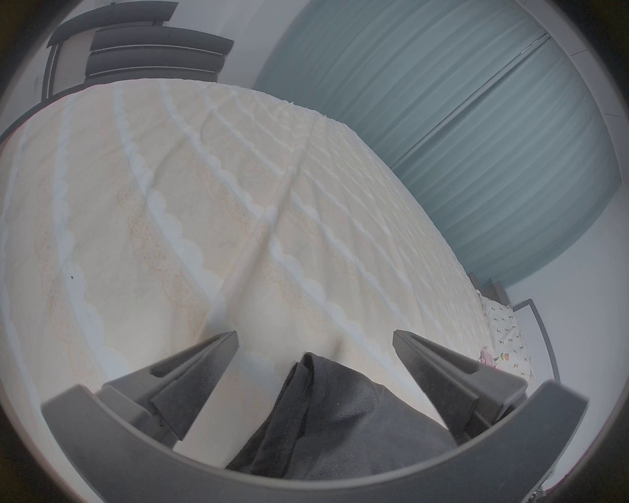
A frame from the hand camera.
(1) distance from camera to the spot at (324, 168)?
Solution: The spot at (324, 168) sits 30.7 centimetres from the camera.
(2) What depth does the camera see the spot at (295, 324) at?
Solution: The spot at (295, 324) lies at roughly 12.2 centimetres from the camera.
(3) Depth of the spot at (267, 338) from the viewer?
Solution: The range from the camera to the spot at (267, 338) is 10.5 centimetres.
